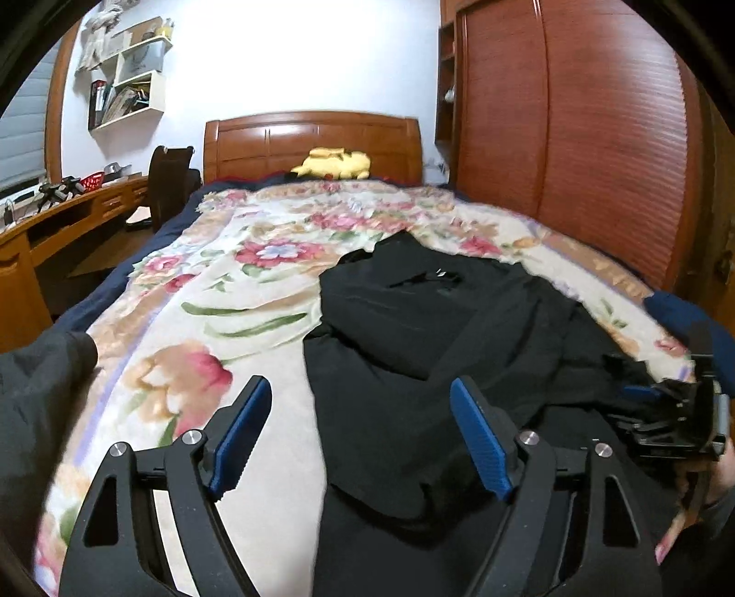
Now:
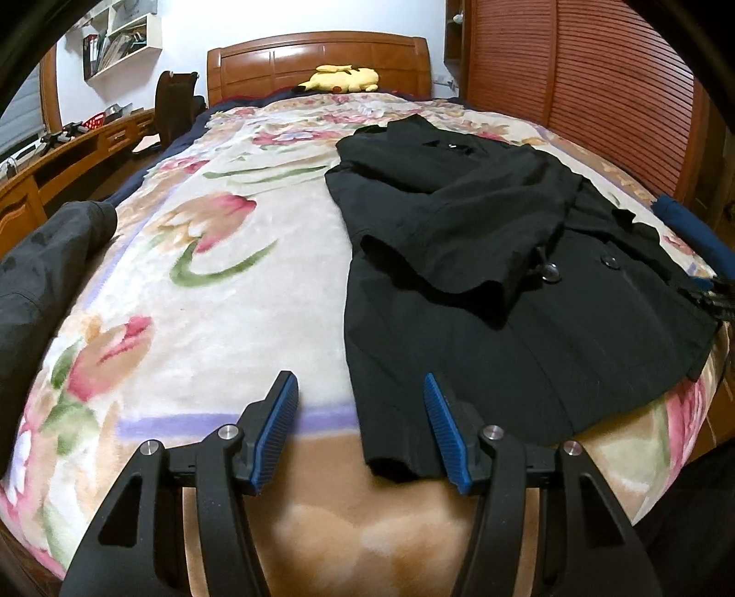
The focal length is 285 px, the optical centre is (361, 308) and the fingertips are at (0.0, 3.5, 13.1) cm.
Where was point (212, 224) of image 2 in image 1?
[189, 400]
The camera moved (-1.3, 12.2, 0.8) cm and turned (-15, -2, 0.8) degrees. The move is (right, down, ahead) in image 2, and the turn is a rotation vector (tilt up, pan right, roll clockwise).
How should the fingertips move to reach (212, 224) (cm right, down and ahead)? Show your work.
Same point in image 1: (189, 400)
Lens distortion: too large to triangulate
Depth by eye ≈ 26.9 cm
Right of the camera ≈ -16.1 cm
Down from the camera ≈ -9.2 cm
From the fingertips = (right, down, depth) − fingertips = (-16.1, -9.2, 26.9) − (0.0, 3.5, 13.1) = (-16.1, -12.7, 13.8) cm
Between the fingers? no
